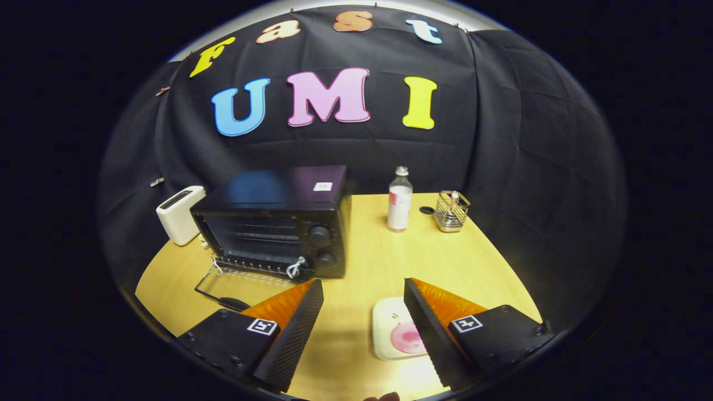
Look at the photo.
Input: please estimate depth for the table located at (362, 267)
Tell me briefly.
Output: It's about 38.7 centimetres away.
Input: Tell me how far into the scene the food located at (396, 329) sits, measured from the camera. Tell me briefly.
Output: The camera is 23.0 centimetres from the food located at (396, 329).
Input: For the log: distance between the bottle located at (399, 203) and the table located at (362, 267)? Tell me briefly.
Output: Roughly 21.7 centimetres in a straight line.
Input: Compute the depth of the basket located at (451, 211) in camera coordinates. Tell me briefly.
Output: Maybe 48.4 centimetres.
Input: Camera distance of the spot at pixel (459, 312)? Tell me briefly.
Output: Approximately 7.7 centimetres.
